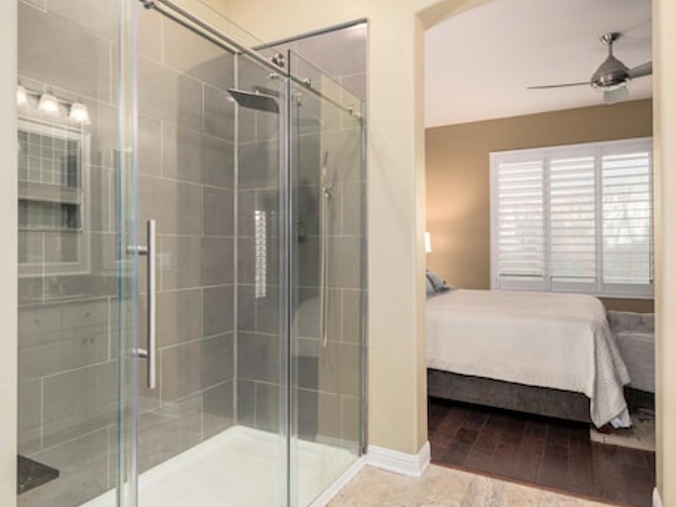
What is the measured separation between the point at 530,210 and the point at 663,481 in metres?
4.22

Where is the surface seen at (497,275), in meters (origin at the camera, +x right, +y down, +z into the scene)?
(2.03, 0.28, 5.95)

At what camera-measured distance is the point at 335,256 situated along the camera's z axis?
95.7 inches

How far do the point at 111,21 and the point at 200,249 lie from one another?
1.01 meters

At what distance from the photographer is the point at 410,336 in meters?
2.38

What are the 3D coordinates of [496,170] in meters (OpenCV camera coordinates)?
(2.03, -1.07, 5.97)

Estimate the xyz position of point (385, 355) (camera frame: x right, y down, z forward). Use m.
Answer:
(0.25, 0.53, 2.45)

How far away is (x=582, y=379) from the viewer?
3.01m

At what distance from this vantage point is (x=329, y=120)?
7.65ft

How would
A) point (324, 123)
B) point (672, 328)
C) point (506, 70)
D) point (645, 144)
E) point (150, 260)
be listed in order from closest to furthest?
point (150, 260) → point (672, 328) → point (324, 123) → point (506, 70) → point (645, 144)

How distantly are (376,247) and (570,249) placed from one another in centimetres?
402

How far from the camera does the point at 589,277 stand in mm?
5472

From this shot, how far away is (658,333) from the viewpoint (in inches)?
77.1

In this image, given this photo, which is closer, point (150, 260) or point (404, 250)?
point (150, 260)

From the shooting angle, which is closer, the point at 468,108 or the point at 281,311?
the point at 281,311

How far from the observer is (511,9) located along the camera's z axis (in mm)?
3196

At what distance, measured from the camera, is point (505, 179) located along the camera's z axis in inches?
233

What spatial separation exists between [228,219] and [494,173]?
464 centimetres

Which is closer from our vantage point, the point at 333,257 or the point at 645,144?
the point at 333,257

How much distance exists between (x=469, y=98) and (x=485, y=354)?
308cm

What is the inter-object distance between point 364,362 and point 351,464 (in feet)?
1.67

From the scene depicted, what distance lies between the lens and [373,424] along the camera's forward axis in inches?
97.9

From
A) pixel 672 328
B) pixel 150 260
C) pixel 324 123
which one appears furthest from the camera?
pixel 324 123
